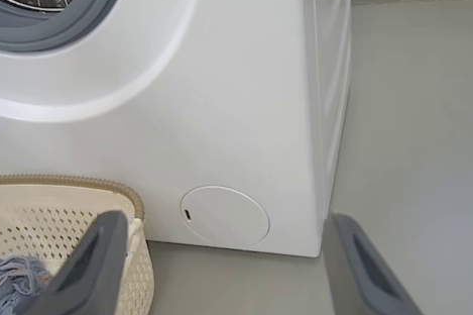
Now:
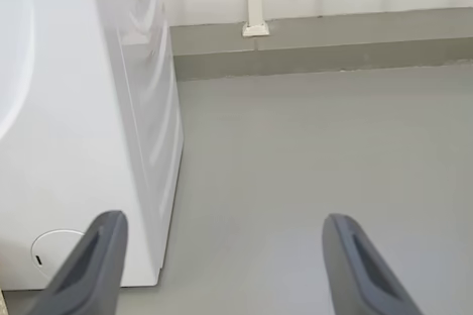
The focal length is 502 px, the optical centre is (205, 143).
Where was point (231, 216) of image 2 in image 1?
[413, 177]
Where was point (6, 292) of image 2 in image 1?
[153, 245]
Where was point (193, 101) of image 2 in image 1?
[362, 31]
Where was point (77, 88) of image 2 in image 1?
[255, 16]
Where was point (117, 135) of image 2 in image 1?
[300, 79]
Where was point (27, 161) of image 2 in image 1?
[187, 104]
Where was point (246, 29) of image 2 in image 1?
out of view
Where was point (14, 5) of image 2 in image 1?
out of view
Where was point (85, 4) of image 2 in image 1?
out of view
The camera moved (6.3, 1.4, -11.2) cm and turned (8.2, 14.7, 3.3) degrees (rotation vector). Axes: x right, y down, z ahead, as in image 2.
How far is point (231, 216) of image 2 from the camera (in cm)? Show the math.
Same point in image 1: (413, 177)
Lens distortion: small
With the camera's turn undone = (413, 177) rotated by (-8.2, -14.7, -3.3) degrees = (280, 238)
Parallax in x = 280 - 231 = 49 px
Pixels from centre = 280 - 205 = 75 px
Depth = (focal length · move right - pixels from centre · move ahead) / parallax = (502 · 6.3 - 75 · (-11.2)) / 49 = (3162.6 - (-840)) / 49 = 4002.6 / 49 = 81.7 cm
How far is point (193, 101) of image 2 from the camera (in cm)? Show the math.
Same point in image 1: (362, 31)
Lens distortion: small
With the camera's turn undone = (362, 31) rotated by (-8.2, -14.7, -3.3) degrees = (222, 103)
Parallax in x = 222 - 193 = 29 px
Pixels from centre = 222 - 205 = 17 px
Depth = (focal length · move right - pixels from centre · move ahead) / parallax = (502 · 6.3 - 17 · (-11.2)) / 29 = (3162.6 - (-190.4)) / 29 = 3353 / 29 = 115.6 cm
